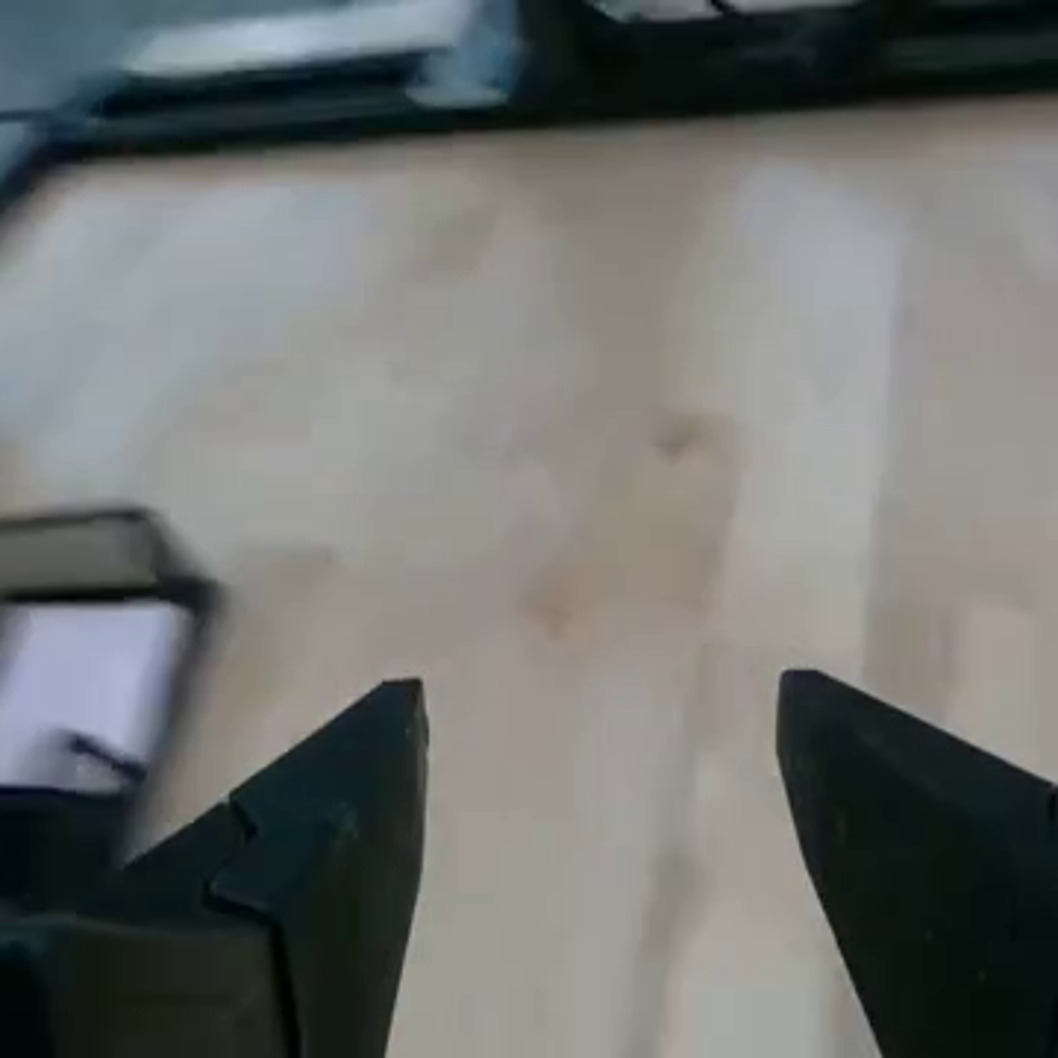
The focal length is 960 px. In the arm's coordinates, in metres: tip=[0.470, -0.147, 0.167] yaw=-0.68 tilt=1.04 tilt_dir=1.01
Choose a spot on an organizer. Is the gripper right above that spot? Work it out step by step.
Organizer: pixel (1, 692)
Where the gripper would land: (686, 1028)
Gap right in the picture ~ -0.239 m
Gap up in the picture ~ 0.125 m
Picture right, in the arm's axes = (cos(yaw), sin(yaw)) = (cos(-0.68), sin(-0.68)) = (0.778, -0.629)
Picture up, in the arm's axes = (-sin(yaw), cos(yaw)) = (0.629, 0.778)
Move = gap right * picture right + gap up * picture up = -0.239 * (0.778, -0.629) + 0.125 * (0.629, 0.778) = (-0.107, 0.248) m
New position = tip + move = (0.470, -0.147) + (-0.107, 0.248) = (0.363, 0.101) m
Length of the move = sqrt((-0.107)**2 + 0.248**2) = 0.270 m
Lined up (within 0.02 m)? 0.270 >= 0.02, so no
